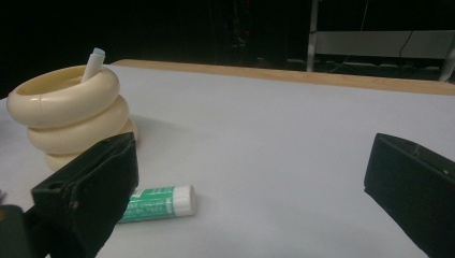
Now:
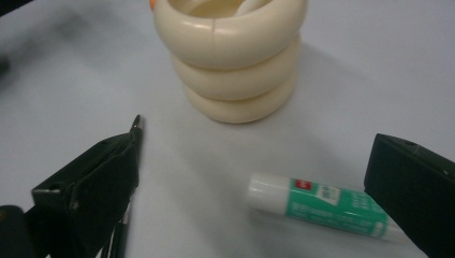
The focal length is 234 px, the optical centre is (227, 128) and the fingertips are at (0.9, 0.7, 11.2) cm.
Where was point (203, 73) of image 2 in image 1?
[45, 133]
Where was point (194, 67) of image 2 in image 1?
[39, 130]
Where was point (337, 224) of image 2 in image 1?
[143, 211]
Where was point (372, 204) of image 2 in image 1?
[165, 189]
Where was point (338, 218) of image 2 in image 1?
[141, 206]
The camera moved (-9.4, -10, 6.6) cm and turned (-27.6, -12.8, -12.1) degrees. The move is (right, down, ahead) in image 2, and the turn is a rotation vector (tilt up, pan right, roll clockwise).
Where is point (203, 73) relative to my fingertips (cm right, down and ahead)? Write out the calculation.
In image 1: (45, 133)
Lens distortion: small
With the camera's turn undone = (45, 133) rotated by (27.6, 12.8, 12.1) degrees = (114, -15)
Shift in x = 114 - 203 = -89 px
Pixels from centre = 114 - 227 = -113 px
Depth = (focal length * move right - pixels from centre * move ahead) / shift = (234 * (-9.4) - (-113) * 6.6) / (-89) = (-2199.6 - (-745.8)) / (-89) = -1453.8 / (-89) = 16.3 cm
Right of the camera = (x - centre x) * depth / focal length = (203 - 227) * 16.3 / 234 = -1.7 cm
Down from the camera = (y - centre y) * depth / focal length = (73 - 128) * 16.3 / 234 = -3.8 cm
From the fingertips = (right, down, depth) - fingertips = (-1.7, -3.8, 16.3) - (0.9, 0.7, 11.2) = (-2.6, -4.5, 5.1) cm
Between the fingers? no
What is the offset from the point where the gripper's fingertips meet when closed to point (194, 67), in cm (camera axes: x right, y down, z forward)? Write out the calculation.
In image 1: (39, 130)
Lens distortion: small
With the camera's turn undone = (39, 130) rotated by (27.6, 12.8, 12.1) degrees = (108, -19)
Shift in x = 108 - 194 = -86 px
Pixels from centre = 108 - 227 = -119 px
Depth = (focal length * move right - pixels from centre * move ahead) / shift = (234 * (-9.4) - (-119) * 6.6) / (-86) = (-2199.6 - (-785.4)) / (-86) = -1414.2 / (-86) = 16.4 cm
Right of the camera = (x - centre x) * depth / focal length = (194 - 227) * 16.4 / 234 = -2.3 cm
Down from the camera = (y - centre y) * depth / focal length = (67 - 128) * 16.4 / 234 = -4.3 cm
From the fingertips = (right, down, depth) - fingertips = (-2.3, -4.3, 16.4) - (0.9, 0.7, 11.2) = (-3.2, -5.0, 5.2) cm
Between the fingers? no
